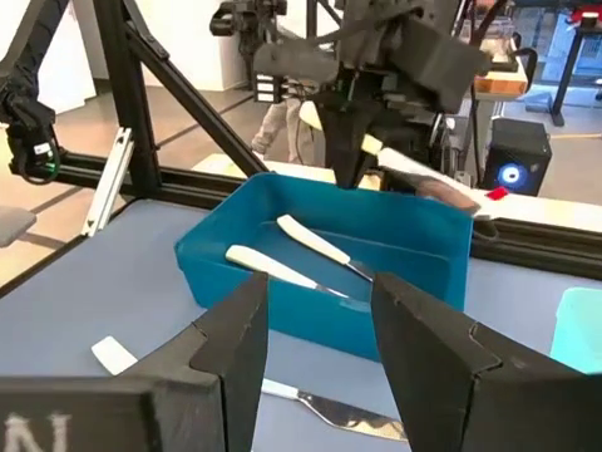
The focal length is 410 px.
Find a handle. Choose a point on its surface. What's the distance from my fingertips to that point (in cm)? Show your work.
Where the fingertips would meet: at (331, 294), depth: about 10.9 cm
Handle: at (241, 255), depth: about 44.6 cm
Forward = object depth - fingertip depth = 44.6 - 10.9 = 33.7 cm
Right of the fingertips: about -6.5 cm
Down from the fingertips: about 1.5 cm
Straight-line distance = sqrt(forward^2 + right^2 + down^2) = sqrt(33.7^2 + (-6.5)^2 + 1.5^2) = 34.4 cm
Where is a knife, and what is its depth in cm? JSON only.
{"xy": [345, 416], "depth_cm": 30.1}
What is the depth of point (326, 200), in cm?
48.9
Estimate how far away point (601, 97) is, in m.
3.453
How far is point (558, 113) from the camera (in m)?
3.278
